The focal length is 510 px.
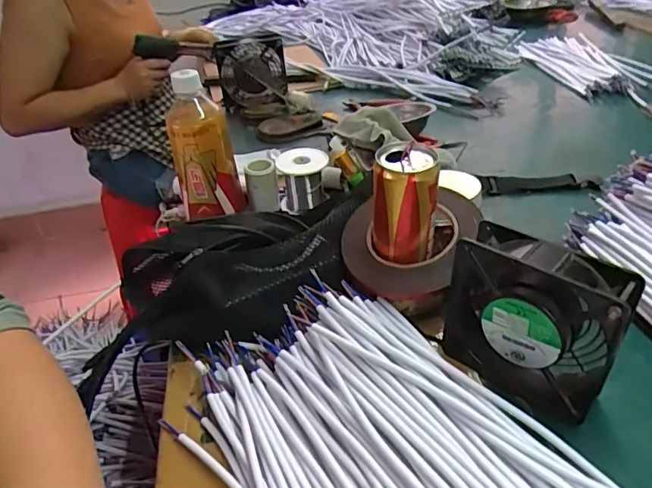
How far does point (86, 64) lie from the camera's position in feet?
3.51

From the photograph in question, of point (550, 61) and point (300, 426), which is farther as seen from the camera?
point (550, 61)

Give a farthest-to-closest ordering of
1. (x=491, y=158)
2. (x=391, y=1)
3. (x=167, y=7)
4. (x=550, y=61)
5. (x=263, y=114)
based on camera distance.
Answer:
(x=167, y=7), (x=391, y=1), (x=550, y=61), (x=263, y=114), (x=491, y=158)

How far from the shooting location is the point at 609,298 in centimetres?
31.9

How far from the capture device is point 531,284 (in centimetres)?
38.2

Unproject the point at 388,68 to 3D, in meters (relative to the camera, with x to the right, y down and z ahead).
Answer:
(0.120, -0.336, 0.973)

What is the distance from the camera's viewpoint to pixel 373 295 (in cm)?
46.2

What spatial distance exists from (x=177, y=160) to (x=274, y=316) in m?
0.25

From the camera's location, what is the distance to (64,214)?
198.9 cm

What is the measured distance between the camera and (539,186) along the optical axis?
64.8 cm

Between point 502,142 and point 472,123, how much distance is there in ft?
0.24

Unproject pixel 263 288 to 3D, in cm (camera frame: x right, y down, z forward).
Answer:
(-5.7, 4.0, 45.9)

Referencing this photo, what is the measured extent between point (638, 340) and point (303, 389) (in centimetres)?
29.5

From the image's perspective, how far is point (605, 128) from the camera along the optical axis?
2.647 ft

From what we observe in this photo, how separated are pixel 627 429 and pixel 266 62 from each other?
2.659ft

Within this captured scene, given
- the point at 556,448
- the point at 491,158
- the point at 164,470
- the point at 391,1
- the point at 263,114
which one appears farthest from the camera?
the point at 391,1

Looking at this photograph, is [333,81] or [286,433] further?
[333,81]

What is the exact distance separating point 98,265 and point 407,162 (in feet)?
6.54

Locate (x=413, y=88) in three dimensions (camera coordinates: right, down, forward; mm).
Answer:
(164, -292, 951)

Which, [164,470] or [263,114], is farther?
[263,114]

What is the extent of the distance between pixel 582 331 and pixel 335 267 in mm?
214

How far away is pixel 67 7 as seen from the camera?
1024mm

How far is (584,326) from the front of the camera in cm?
38.3
